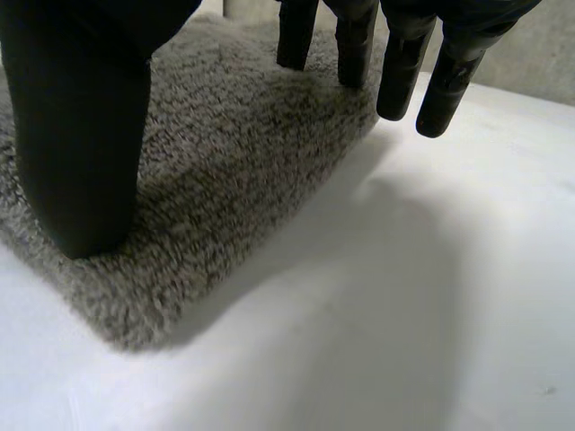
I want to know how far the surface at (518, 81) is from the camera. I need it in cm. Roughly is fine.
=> The camera is 50 cm from the surface at (518, 81).
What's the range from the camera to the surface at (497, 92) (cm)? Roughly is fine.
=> Close to 50 cm.
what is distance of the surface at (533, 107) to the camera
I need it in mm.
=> It's about 460 mm away.
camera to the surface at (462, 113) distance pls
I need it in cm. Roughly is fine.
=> Maybe 43 cm.
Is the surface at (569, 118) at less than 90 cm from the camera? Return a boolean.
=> True
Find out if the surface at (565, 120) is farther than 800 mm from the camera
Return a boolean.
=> False
